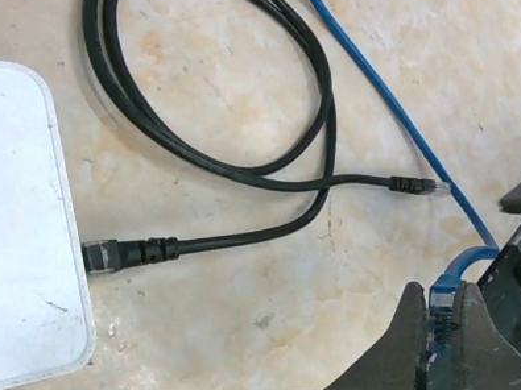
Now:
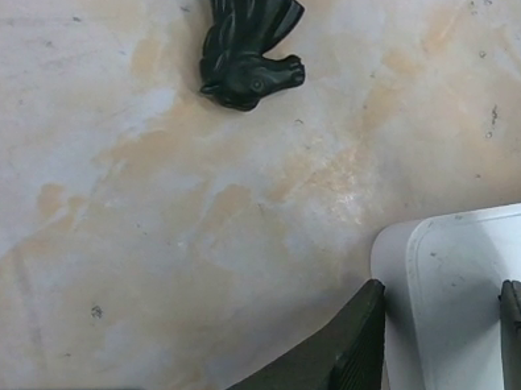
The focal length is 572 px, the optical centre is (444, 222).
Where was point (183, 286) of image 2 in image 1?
out of view
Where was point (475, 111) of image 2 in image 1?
out of view
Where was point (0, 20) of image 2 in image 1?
out of view
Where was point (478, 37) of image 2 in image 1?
out of view
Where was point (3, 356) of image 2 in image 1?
out of view
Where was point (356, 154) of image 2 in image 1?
out of view
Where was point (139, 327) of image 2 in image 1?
out of view
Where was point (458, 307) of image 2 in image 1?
out of view
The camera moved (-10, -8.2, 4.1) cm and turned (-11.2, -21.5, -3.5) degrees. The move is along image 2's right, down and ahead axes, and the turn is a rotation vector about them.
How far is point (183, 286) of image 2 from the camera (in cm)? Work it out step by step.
In image 1: out of view, so can't triangulate
Estimated depth ≈ 13.2 cm
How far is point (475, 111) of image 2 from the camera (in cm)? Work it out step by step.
In image 1: out of view, so can't triangulate
Estimated depth ≈ 17.9 cm
